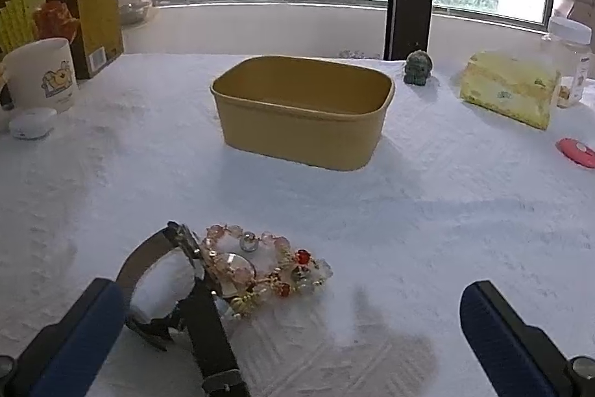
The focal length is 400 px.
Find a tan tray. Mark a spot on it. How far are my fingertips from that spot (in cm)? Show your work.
Where the fingertips would meet: pixel (292, 275), depth ≈ 12.9 cm
Tan tray: pixel (296, 94), depth ≈ 43.1 cm
Ahead = object depth - fingertip depth = 43.1 - 12.9 = 30.2 cm
Right of the fingertips ≈ 0.7 cm
Down from the fingertips ≈ -11.4 cm
Distance = sqrt(ahead^2 + right^2 + down^2) = sqrt(30.2^2 + 0.7^2 + (-11.4)^2) = 32.3 cm
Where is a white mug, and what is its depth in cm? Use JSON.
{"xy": [36, 71], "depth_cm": 40.4}
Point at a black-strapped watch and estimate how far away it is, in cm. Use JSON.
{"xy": [194, 318], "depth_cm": 17.2}
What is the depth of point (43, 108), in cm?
40.9
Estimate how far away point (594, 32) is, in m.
1.625
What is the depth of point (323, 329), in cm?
21.6
